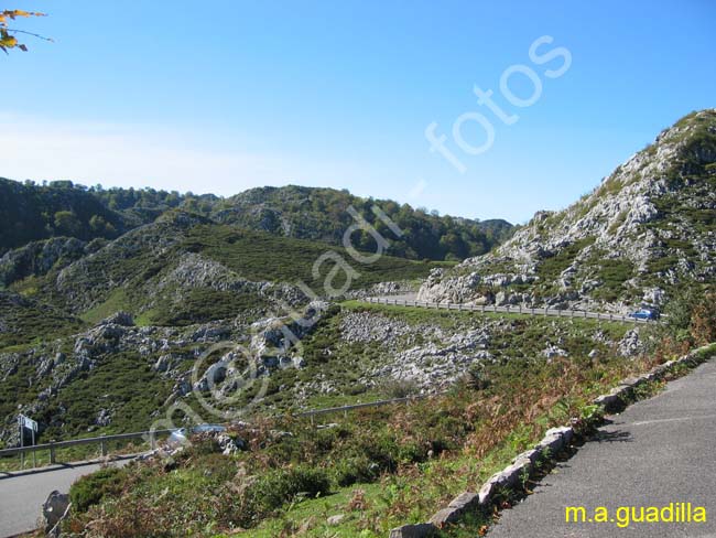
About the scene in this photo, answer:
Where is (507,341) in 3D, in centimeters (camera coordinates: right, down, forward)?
(914, 442, 3547)

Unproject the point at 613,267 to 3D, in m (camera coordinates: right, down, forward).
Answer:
(19.13, -0.12, 43.44)

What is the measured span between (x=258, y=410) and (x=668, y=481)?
27545 millimetres

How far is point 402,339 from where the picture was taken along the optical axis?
41.5 m

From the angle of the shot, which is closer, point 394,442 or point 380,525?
point 380,525

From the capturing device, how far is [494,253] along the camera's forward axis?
205ft

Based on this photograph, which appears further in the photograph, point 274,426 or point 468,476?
point 274,426

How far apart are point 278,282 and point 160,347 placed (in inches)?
1043

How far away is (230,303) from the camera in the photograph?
6556 centimetres

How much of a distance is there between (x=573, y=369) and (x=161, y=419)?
92.2ft

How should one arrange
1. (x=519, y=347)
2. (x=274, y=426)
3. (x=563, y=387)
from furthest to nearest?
(x=519, y=347) → (x=274, y=426) → (x=563, y=387)

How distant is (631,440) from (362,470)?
482 centimetres

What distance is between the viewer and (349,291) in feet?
250

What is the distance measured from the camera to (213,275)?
7481 cm

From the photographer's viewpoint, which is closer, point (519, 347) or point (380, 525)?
point (380, 525)

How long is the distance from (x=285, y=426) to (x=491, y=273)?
37.1 metres

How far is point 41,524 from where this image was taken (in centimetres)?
1213

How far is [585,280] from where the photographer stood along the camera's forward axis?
42812 mm

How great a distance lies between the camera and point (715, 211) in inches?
1896

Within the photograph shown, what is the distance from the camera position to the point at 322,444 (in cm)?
1370

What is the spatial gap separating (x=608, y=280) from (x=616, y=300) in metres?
3.26

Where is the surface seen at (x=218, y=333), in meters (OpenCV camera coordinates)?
(-12.25, 5.66, 50.88)

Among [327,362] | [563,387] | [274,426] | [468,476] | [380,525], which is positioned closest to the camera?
[380,525]
